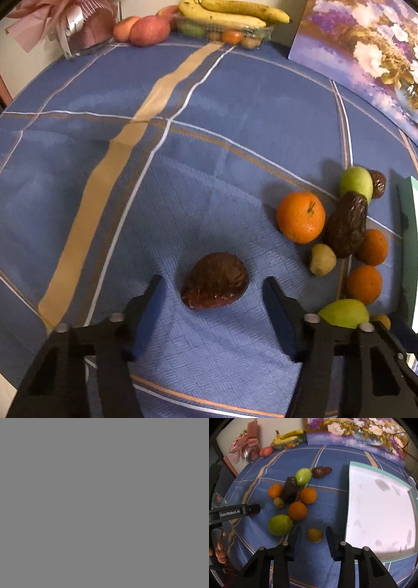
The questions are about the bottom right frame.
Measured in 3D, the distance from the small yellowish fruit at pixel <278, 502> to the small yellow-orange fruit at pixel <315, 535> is 4.1 inches.
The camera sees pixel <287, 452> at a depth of 12.7 inches.
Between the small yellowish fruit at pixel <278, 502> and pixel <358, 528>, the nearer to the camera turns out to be pixel <358, 528>.
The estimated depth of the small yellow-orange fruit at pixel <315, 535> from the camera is 4.7 inches.
